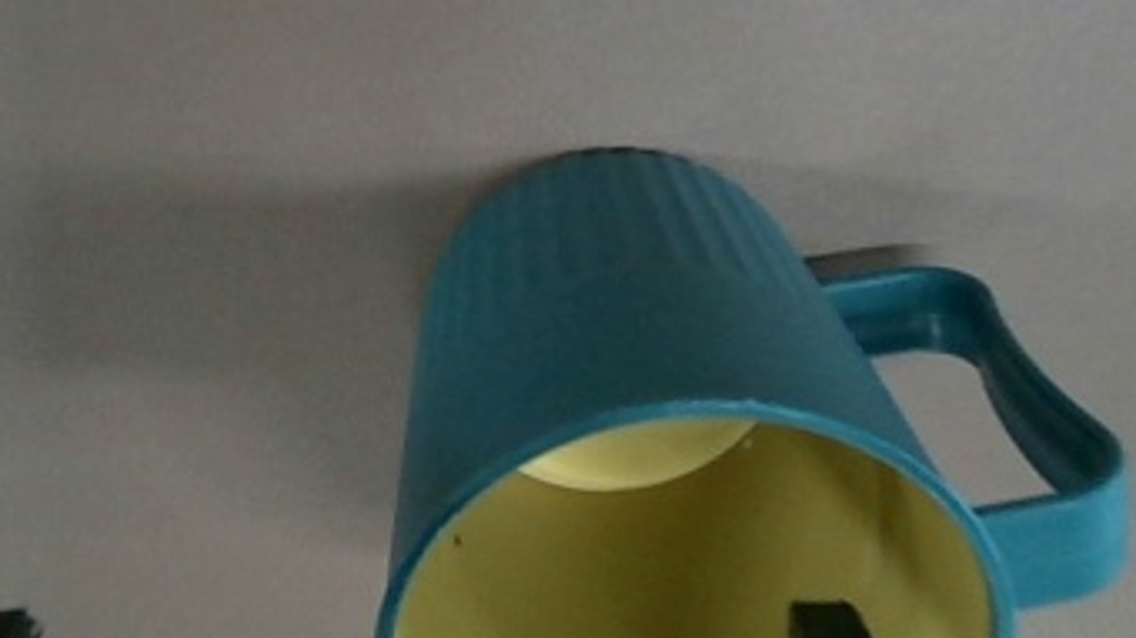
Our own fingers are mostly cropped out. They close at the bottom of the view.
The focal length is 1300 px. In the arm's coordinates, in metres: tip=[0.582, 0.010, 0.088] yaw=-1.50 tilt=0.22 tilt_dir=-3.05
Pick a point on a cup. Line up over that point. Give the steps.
Cup: at (659, 452)
Going straight down, the gripper lands at: (414, 629)
Error right in the picture ≈ 0.044 m
Error up in the picture ≈ -0.030 m (measured parallel to the ground, though from here the point appears above the landing spot)
Picture right, in the arm's axes = (cos(yaw), sin(yaw)) = (cos(-1.50), sin(-1.50)) = (0.071, -0.997)
Picture up, in the arm's axes = (-sin(yaw), cos(yaw)) = (0.997, 0.071)
Move = error right · picture right + error up · picture up = 0.044 · (0.071, -0.997) + (-0.030) · (0.997, 0.071) = (-0.027, -0.046) m
Goal = tip + move = (0.582, 0.010) + (-0.027, -0.046) = (0.555, -0.036) m
Distance to move = √((-0.027)² + (-0.046)²) = 0.053 m
Lined up before the move (within 0.02 m)? 0.053 ≥ 0.02, so no
